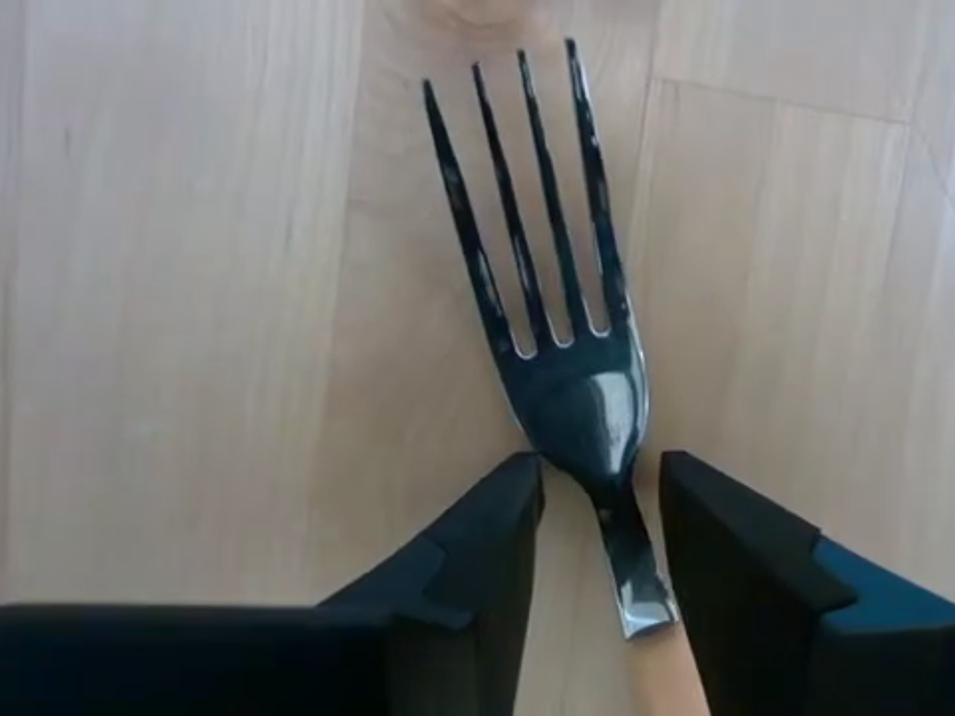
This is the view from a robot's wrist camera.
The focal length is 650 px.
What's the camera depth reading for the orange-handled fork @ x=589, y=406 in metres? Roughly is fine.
0.10 metres
